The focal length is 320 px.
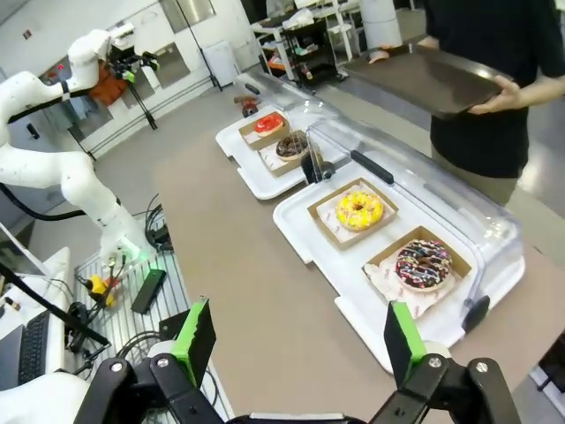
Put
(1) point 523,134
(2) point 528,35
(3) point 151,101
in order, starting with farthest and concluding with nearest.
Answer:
(3) point 151,101 > (1) point 523,134 > (2) point 528,35

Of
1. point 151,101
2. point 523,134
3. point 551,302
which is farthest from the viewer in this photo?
point 151,101

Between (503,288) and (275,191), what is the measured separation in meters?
0.528

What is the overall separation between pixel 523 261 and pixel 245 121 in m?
0.932

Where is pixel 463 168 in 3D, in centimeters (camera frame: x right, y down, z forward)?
(52.8, -14.8, 83.2)

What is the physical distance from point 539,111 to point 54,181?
9.878ft

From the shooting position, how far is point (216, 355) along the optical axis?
536 mm

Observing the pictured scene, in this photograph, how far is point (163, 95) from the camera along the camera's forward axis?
3879 mm

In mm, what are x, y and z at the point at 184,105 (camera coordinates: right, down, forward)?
(-1332, -1514, 3961)

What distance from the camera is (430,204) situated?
14.69 inches

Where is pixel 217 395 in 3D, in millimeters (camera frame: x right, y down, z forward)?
(-145, 388, 620)

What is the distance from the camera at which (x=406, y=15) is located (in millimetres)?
4002

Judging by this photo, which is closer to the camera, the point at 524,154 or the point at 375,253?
the point at 375,253

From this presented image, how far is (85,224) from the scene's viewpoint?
2730 mm

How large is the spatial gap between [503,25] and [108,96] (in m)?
4.054

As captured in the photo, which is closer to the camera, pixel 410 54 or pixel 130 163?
pixel 410 54

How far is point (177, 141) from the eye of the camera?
3204 mm

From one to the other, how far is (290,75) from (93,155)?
9.269 feet

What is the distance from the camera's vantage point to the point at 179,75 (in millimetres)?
3819

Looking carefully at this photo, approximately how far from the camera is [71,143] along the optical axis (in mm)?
3426

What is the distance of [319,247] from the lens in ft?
2.038

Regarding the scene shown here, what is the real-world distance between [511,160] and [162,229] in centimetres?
110.8

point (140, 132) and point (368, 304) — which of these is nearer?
point (368, 304)
